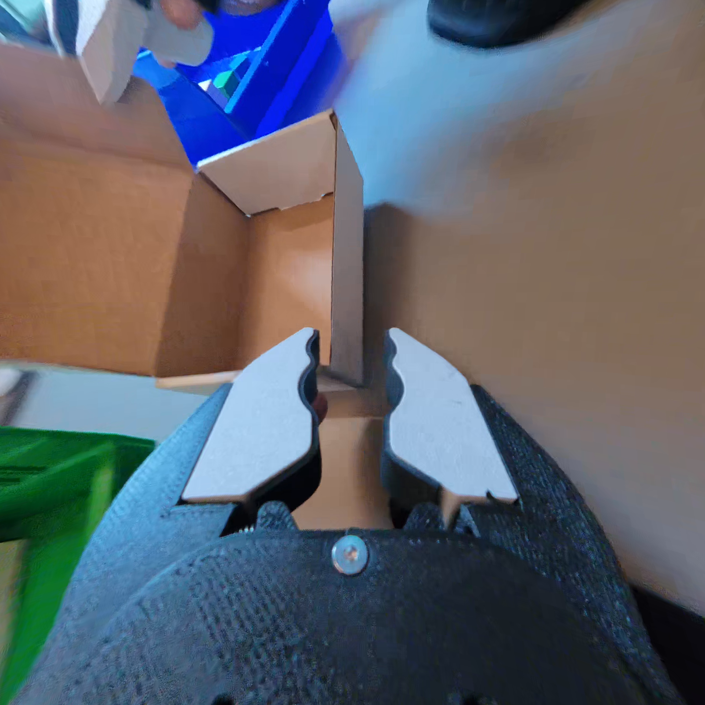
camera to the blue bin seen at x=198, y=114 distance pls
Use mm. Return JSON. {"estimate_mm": 256}
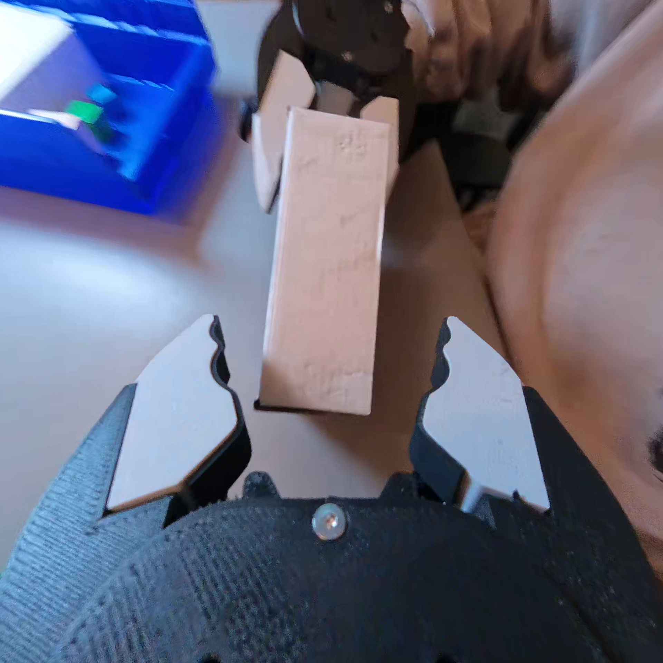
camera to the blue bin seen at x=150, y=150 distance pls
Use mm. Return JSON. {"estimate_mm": 251}
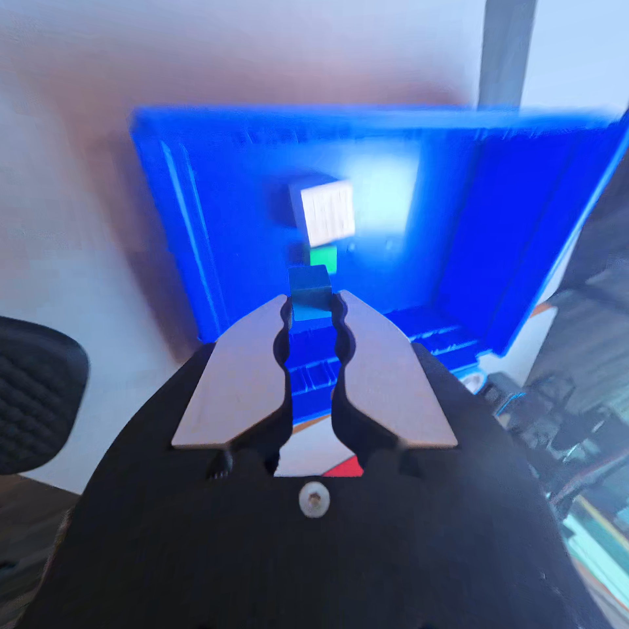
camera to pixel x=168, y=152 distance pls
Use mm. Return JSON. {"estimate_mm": 140}
